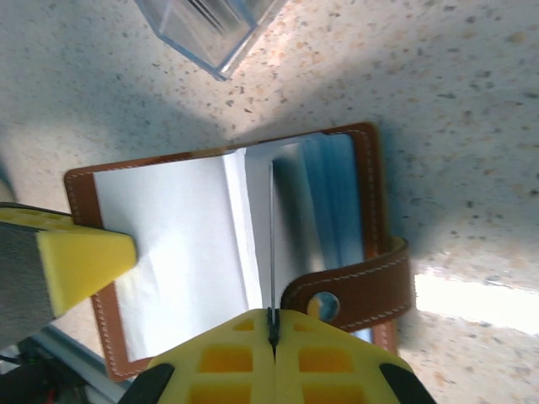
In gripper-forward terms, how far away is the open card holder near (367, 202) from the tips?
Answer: Approx. 3.6 centimeters.
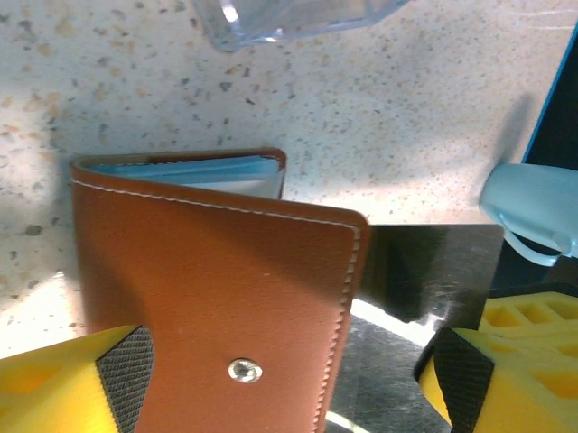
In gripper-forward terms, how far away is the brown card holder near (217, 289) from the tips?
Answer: Approx. 0.5 centimeters.
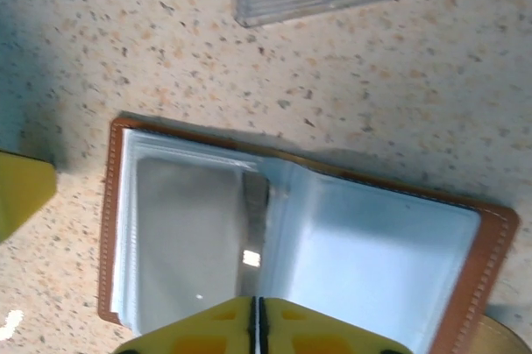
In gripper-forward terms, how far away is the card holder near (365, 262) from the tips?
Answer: Approx. 3.2 centimeters.
